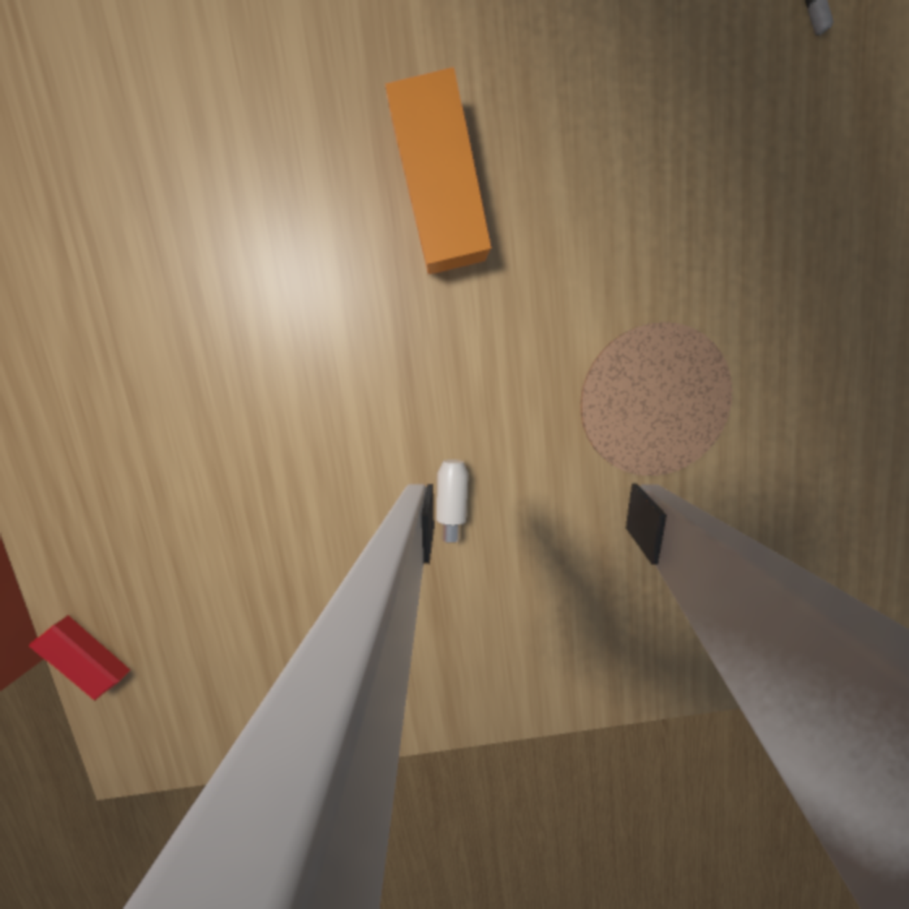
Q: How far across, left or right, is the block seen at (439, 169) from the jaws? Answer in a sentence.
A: The lateral move that lines the hand up with the block seen at (439, 169) is 33 millimetres left.
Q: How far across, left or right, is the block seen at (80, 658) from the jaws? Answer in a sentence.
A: The lateral move that lines the hand up with the block seen at (80, 658) is 252 millimetres left.
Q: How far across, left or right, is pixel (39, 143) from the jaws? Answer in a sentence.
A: The lateral move that lines the hand up with pixel (39, 143) is 237 millimetres left.
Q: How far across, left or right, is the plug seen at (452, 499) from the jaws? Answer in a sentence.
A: The lateral move that lines the hand up with the plug seen at (452, 499) is 27 millimetres left.
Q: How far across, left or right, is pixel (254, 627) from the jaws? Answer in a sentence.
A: The lateral move that lines the hand up with pixel (254, 627) is 154 millimetres left.
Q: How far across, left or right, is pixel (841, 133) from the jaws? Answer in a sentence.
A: The lateral move that lines the hand up with pixel (841, 133) is 183 millimetres right.
